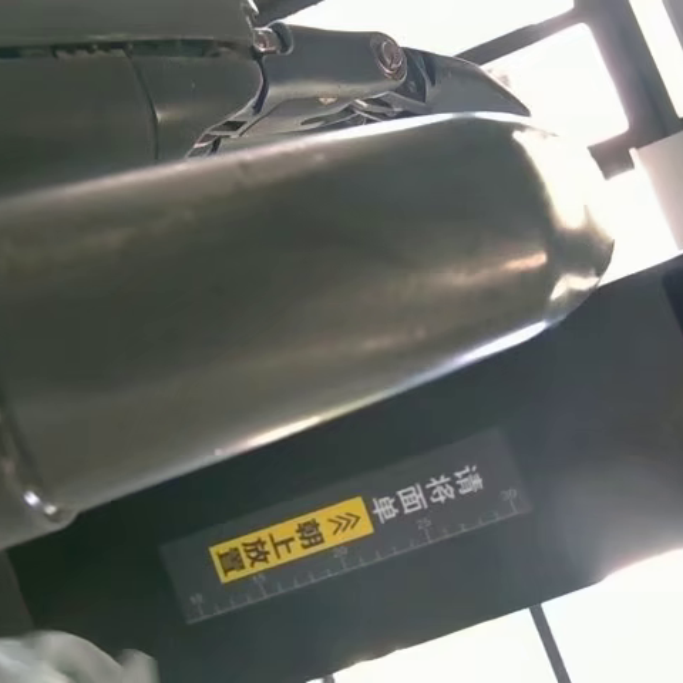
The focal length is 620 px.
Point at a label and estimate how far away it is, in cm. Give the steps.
Location: (313, 532)
Opposite edges: (214, 566), (368, 514)
Size in pixels = √((368 - 214)² + (566 - 514)²) = 163 px
True size ≈ 9.4 cm
Distance = focal length · true size / size in pixels = 620 · 9.4 / 163 = 35.8 cm
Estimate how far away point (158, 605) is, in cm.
35.4
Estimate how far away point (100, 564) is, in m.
0.36
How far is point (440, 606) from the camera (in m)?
0.33
